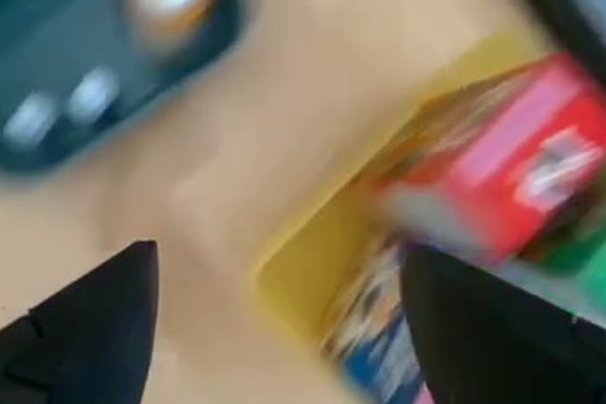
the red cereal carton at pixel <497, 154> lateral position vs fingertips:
Right by 88 millimeters
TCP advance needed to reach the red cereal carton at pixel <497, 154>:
108 millimeters
